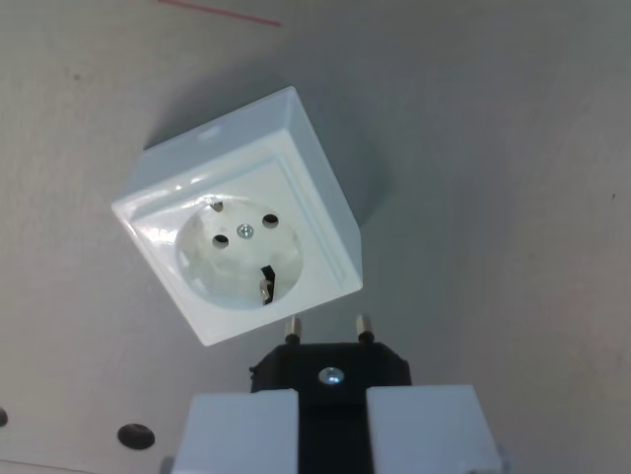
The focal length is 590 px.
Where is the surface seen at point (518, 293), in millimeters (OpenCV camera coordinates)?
(85, 22, 256)

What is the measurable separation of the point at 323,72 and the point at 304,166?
0.169 ft

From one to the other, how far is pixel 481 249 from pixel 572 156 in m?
0.049

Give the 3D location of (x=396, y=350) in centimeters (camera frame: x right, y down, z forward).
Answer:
(3.5, 4.9, 27.0)

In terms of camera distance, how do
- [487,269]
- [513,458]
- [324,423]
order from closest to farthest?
[324,423] < [487,269] < [513,458]

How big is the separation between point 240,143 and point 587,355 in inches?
7.50

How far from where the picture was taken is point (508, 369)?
276 millimetres

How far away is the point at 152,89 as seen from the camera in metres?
0.214

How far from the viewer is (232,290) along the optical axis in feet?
0.665

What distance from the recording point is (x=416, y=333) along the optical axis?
26.6 centimetres

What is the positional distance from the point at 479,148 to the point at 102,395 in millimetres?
202

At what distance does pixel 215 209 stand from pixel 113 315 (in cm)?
10.4

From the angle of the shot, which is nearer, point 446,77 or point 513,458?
point 446,77

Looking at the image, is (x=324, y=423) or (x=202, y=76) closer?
(x=324, y=423)

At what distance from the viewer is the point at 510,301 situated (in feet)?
0.847

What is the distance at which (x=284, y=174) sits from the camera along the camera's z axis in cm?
17.5

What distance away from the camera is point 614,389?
0.926 feet

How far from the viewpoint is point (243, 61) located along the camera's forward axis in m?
0.210

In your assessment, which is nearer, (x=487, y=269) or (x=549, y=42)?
(x=549, y=42)

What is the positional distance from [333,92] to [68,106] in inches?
3.77

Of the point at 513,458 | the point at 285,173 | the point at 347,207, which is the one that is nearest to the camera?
the point at 285,173

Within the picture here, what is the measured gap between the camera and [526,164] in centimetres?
22.8

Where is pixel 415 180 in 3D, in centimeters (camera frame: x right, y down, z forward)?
(3.8, -2.4, 23.1)
